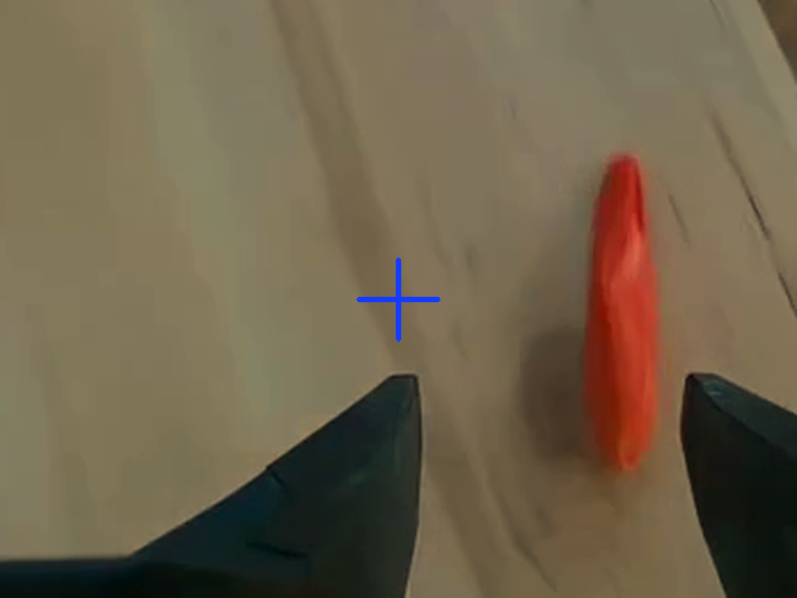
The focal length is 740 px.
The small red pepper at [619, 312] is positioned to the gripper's right.
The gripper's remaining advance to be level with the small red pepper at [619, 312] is 28 mm.
